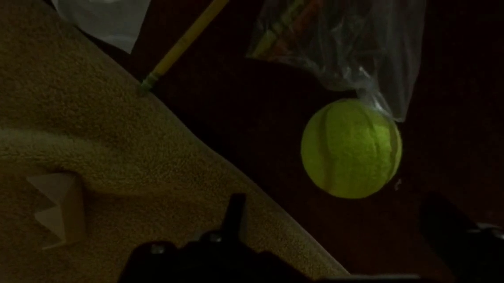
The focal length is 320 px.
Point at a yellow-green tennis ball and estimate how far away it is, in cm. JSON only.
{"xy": [352, 141], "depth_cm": 18.3}
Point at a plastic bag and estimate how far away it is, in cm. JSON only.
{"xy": [348, 39], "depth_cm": 16.6}
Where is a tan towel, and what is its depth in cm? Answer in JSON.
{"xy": [72, 124], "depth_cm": 21.6}
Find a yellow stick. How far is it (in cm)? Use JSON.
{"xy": [147, 84], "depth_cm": 21.1}
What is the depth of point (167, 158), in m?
0.22
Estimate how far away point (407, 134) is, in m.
0.25
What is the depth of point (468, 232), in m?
0.12
